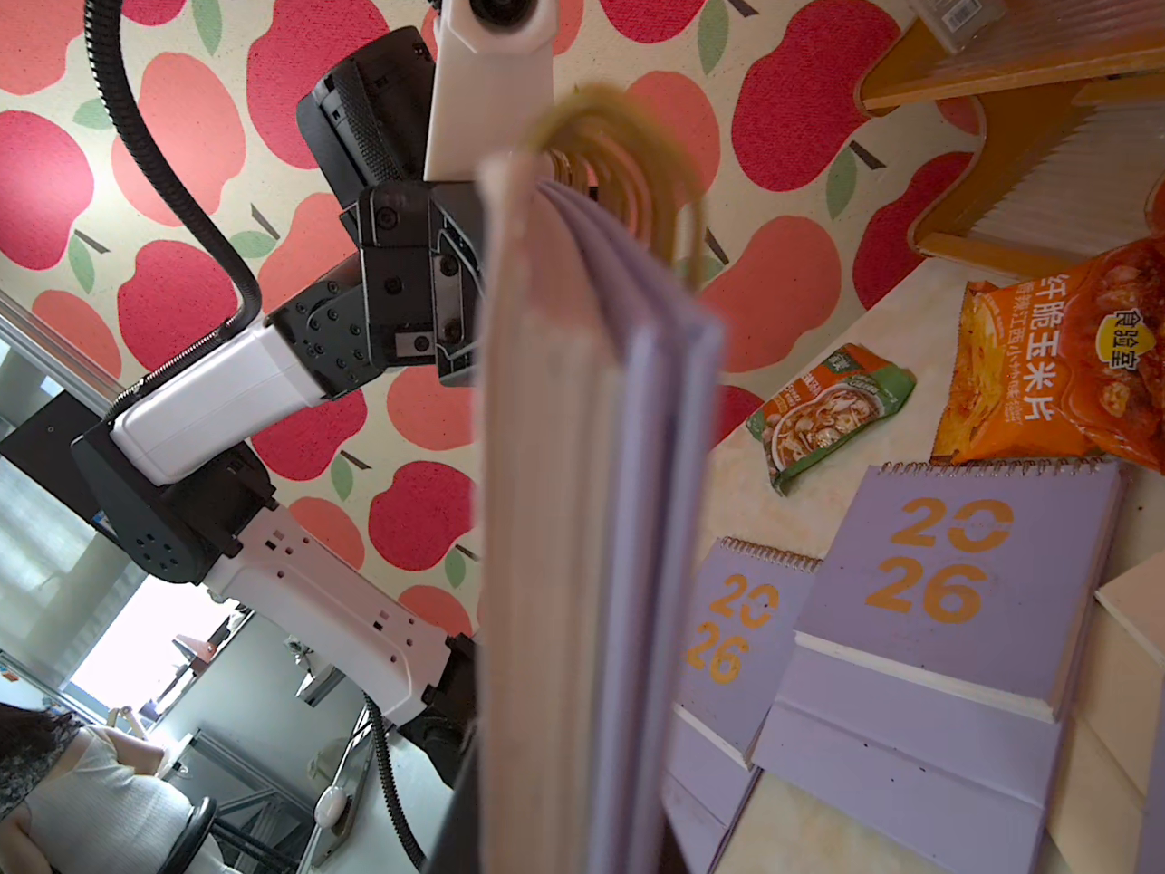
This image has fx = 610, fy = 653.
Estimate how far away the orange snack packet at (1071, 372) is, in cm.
33.7
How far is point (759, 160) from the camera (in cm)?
66.2
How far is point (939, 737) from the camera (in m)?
0.308
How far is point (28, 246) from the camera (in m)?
0.779
